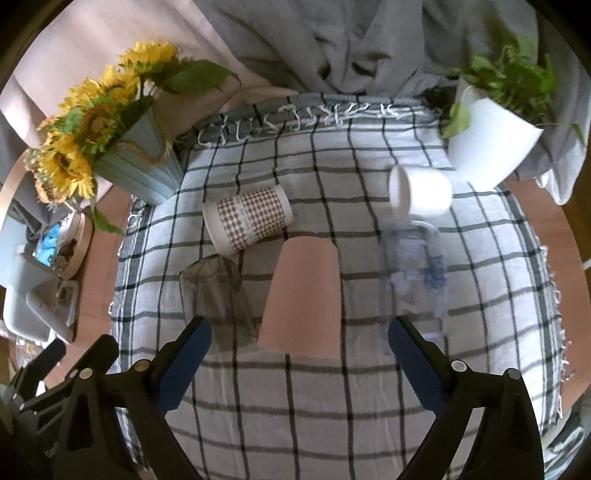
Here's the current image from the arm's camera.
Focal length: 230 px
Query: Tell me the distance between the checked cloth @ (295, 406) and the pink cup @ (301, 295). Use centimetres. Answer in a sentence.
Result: The real-world distance between the checked cloth @ (295, 406) and the pink cup @ (301, 295) is approximately 12.5 centimetres.
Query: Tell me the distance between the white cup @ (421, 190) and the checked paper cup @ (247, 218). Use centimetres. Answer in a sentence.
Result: The real-world distance between the white cup @ (421, 190) and the checked paper cup @ (247, 218) is approximately 18.9 centimetres.
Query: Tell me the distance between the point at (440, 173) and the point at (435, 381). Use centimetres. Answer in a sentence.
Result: The real-world distance between the point at (440, 173) and the point at (435, 381) is approximately 24.0 centimetres.
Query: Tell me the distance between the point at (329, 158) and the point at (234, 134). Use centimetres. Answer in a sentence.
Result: The real-world distance between the point at (329, 158) and the point at (234, 134) is approximately 19.3 centimetres.
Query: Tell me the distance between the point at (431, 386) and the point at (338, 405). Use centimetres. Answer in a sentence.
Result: The real-world distance between the point at (431, 386) and the point at (338, 405) is approximately 16.9 centimetres.
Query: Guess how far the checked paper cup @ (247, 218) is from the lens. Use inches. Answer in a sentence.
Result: The camera is separated from the checked paper cup @ (247, 218) by 9.3 inches.
